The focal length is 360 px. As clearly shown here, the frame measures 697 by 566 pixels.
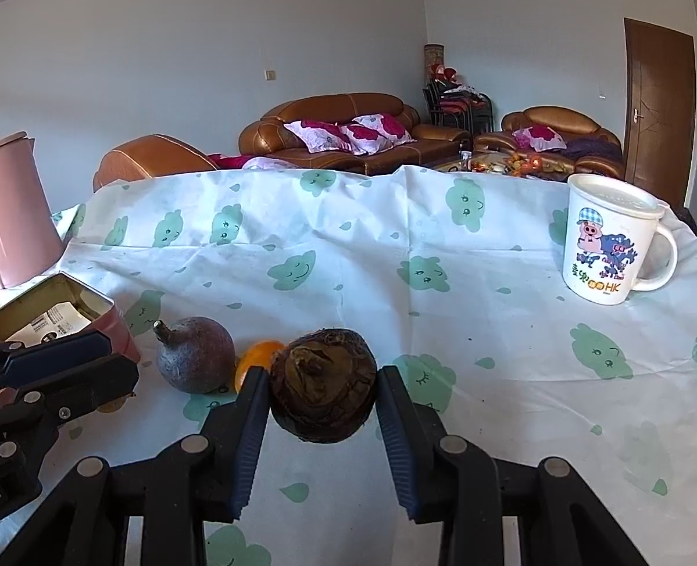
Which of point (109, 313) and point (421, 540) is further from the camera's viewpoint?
point (109, 313)

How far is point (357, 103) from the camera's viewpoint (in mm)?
3054

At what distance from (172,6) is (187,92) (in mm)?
744

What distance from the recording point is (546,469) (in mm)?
66

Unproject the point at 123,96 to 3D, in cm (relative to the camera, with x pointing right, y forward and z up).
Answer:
(-150.7, 183.2, 129.2)

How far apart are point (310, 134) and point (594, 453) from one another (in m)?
2.592

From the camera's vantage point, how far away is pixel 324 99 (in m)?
2.858

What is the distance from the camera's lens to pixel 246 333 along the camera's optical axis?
0.852 feet

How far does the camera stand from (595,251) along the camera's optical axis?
0.248 m

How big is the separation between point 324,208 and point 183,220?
0.195 metres

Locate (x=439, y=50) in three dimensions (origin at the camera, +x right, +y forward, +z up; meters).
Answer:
(1.245, 3.819, 3.006)

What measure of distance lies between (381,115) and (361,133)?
50.2 centimetres

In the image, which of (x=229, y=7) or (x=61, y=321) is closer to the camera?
(x=61, y=321)

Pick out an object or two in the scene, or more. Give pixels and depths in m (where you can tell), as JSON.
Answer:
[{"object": "dark brown wrinkled fruit", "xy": [322, 386], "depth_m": 0.109}, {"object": "purple fruit", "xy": [195, 354], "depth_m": 0.186}, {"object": "cloud-patterned cloth", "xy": [519, 378], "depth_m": 0.204}, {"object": "white cartoon mug", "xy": [606, 242], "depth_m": 0.237}, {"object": "orange", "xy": [256, 358]}, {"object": "tin", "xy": [83, 294]}]

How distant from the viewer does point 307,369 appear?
0.112 metres

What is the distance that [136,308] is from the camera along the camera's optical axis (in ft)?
0.938

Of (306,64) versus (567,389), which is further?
(306,64)

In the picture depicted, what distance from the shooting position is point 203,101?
2.290m
